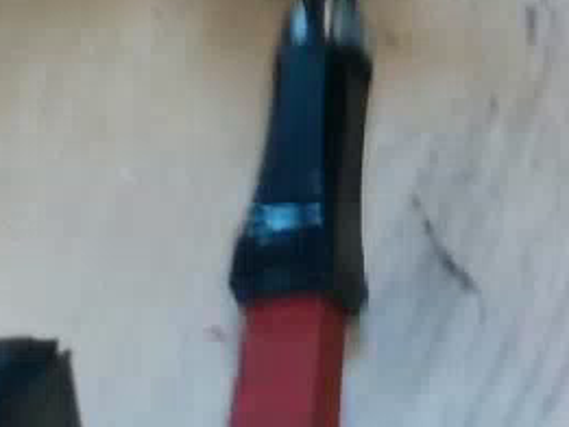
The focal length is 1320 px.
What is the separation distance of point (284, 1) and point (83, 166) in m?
0.074

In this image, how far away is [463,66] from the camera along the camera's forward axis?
1.200 ft

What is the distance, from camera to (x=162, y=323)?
34.1cm

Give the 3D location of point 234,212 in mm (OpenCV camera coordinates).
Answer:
(-13, 0, 353)

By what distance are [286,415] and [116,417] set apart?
52 mm

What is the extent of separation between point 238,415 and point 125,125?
10.3cm

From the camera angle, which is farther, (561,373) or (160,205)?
(160,205)

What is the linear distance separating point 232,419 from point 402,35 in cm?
12.8

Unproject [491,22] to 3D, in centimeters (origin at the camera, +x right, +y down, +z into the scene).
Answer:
(5.9, -5.4, 37.1)

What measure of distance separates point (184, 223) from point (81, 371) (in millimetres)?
46

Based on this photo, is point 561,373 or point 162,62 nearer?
point 561,373

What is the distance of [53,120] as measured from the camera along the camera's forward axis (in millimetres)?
373

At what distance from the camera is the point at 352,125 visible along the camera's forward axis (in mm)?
338

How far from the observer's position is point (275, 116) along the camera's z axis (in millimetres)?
331

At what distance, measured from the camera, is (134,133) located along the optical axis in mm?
368

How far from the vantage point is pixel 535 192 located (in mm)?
345

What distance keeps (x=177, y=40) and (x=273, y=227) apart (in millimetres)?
88

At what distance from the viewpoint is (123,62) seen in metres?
0.380

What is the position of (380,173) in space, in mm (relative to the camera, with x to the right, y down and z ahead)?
(25, -11, 353)

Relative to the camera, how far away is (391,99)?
1.194ft
